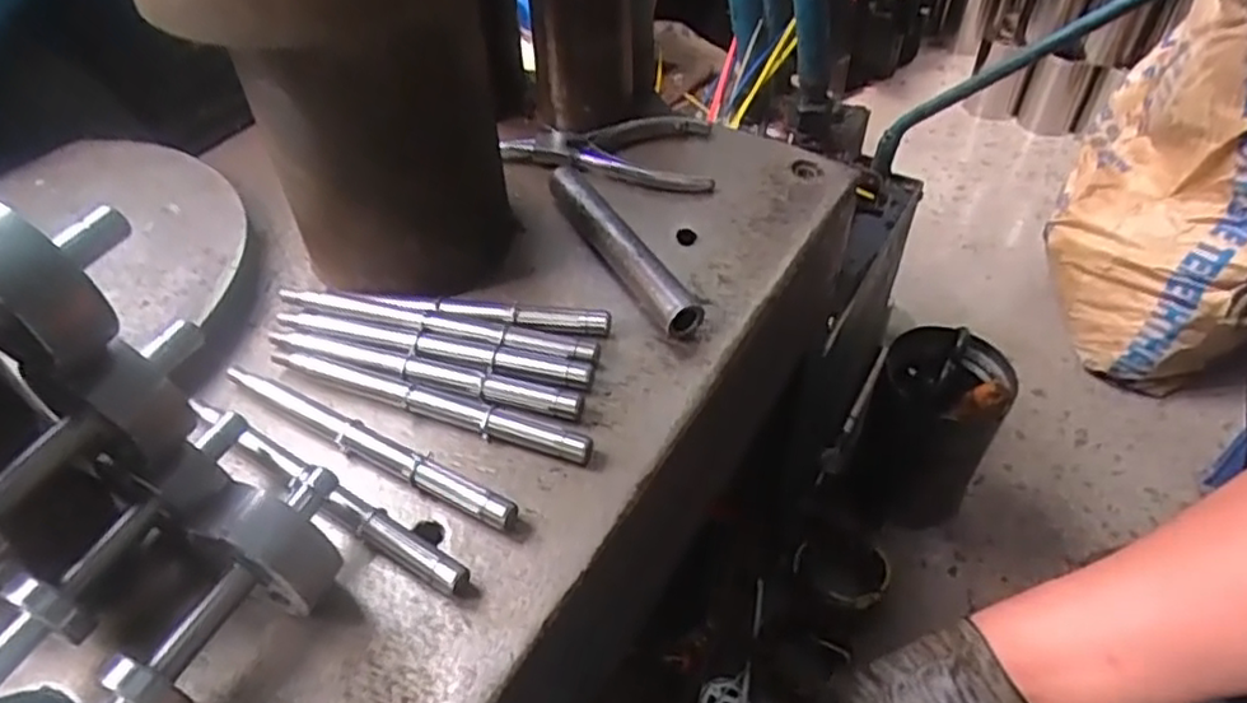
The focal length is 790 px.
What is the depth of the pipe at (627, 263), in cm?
43.9
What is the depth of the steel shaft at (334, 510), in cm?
33.4
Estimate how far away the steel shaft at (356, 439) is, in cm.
35.1
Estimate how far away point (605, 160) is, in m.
0.499
